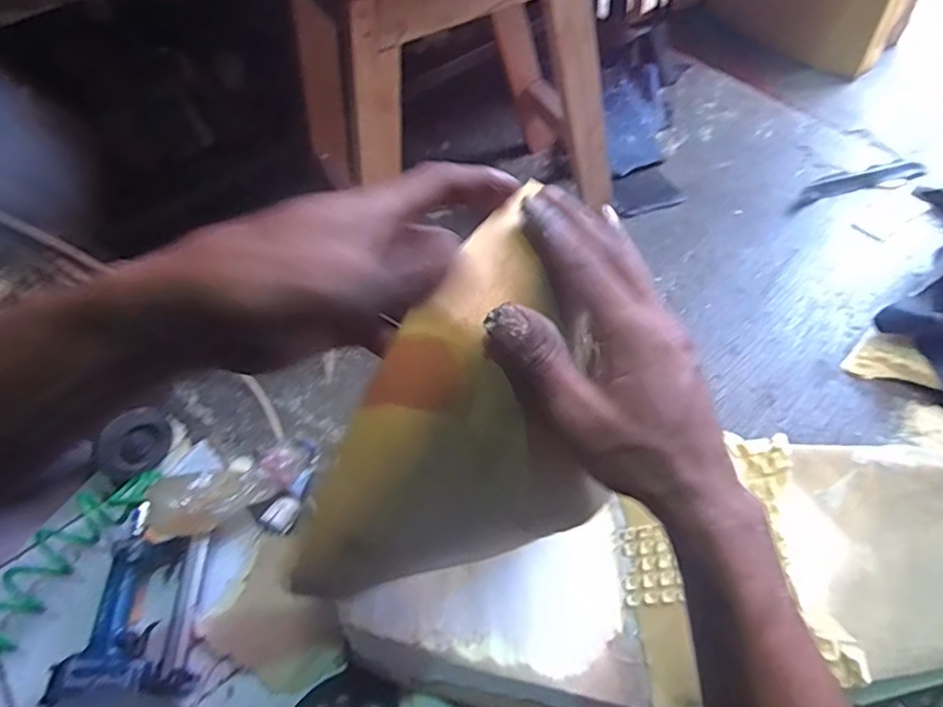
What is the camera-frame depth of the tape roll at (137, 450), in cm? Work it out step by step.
Edges: (93, 462), (171, 426)
Actual size parallel to the image plane: about 10.9 cm
Size in pixels = sqrt((171 - 93)^2 + (462 - 426)^2) = 86 px
Focal length: about 590 px
Distance from the camera = focal length * actual size / size in pixels = 590 * 10.9 / 86 = 74.8 cm
